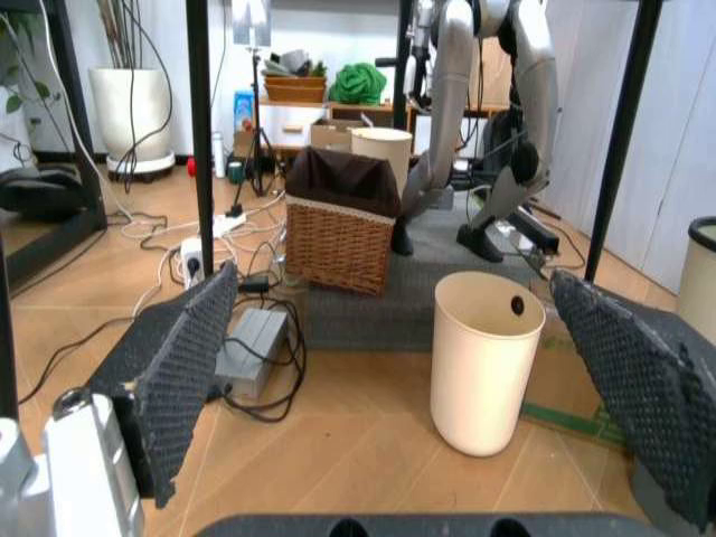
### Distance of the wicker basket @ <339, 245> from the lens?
104 centimeters

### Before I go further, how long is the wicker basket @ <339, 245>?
29 centimeters

